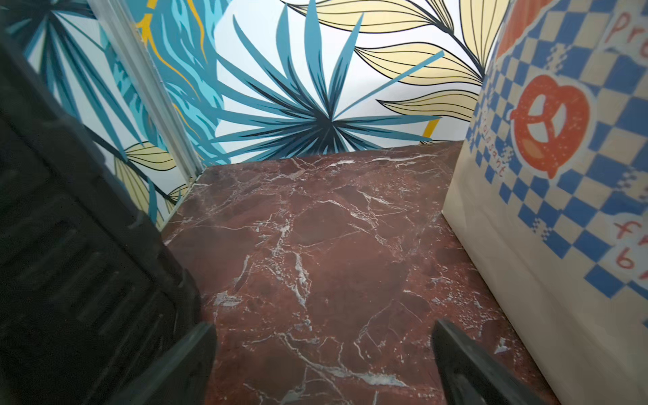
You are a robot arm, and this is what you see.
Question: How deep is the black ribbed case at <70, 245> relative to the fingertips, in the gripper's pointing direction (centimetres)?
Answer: Estimated 3.3 cm.

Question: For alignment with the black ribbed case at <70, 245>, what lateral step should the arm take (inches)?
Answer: Roughly 5.2 in left for the black ribbed case at <70, 245>.

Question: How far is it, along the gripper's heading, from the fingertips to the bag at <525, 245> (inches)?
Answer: I'd say 2.7 in.

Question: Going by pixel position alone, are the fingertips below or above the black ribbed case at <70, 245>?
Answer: The fingertips appear below the black ribbed case at <70, 245> in the picture.

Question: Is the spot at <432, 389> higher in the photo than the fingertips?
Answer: No.

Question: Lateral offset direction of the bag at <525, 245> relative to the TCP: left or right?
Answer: Right for the bag at <525, 245>.

